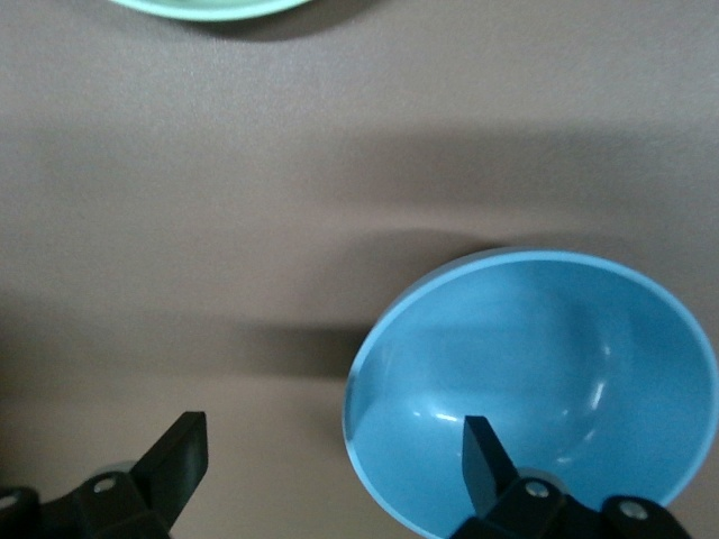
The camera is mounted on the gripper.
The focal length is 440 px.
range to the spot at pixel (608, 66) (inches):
6.6
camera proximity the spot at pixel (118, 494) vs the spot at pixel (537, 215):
spot at pixel (118, 494)
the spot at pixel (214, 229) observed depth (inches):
7.9
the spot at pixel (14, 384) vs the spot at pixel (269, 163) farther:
spot at pixel (14, 384)
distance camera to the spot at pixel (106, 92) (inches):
7.2
